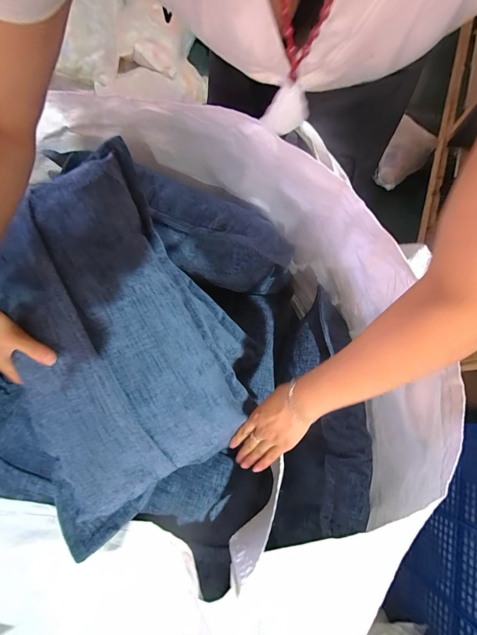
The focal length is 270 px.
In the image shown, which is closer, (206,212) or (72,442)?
(72,442)

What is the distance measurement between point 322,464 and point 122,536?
12.79 inches

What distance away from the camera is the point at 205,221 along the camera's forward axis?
49.8 centimetres

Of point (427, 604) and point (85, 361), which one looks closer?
point (85, 361)

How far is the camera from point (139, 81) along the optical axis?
4.309 ft

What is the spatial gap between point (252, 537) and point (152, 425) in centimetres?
21.3

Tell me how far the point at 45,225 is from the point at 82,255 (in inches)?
2.69

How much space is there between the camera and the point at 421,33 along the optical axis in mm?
183

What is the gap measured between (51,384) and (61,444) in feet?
0.27

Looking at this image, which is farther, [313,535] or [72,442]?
[313,535]

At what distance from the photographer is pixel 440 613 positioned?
63.6 centimetres

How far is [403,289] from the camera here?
14.25 inches

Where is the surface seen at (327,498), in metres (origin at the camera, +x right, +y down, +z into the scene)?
(0.133, 0.274, 0.404)

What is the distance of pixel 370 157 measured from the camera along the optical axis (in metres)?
0.58

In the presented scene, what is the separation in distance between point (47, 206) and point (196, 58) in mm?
1924

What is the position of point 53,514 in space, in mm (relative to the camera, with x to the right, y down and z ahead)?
(-285, 306, 392)

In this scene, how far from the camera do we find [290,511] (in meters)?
0.44

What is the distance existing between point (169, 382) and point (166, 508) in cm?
24.7

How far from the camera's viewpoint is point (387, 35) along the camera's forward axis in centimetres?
18.7

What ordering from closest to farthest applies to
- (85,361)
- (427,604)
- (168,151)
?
(85,361) < (168,151) < (427,604)

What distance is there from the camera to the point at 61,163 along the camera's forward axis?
0.56 meters

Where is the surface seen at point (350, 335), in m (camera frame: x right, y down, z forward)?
(0.217, 0.037, 0.538)

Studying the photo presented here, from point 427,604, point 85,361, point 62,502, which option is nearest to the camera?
point 85,361
